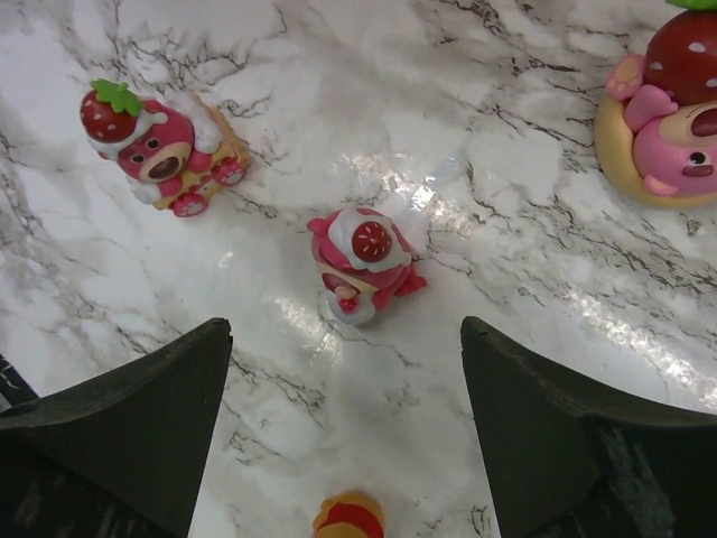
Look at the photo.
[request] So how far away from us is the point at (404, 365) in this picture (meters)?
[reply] about 0.202 m
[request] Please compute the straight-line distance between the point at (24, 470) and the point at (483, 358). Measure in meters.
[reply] about 0.102 m
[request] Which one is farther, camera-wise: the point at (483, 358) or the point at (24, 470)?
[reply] the point at (483, 358)
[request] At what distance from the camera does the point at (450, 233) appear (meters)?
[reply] about 0.199 m
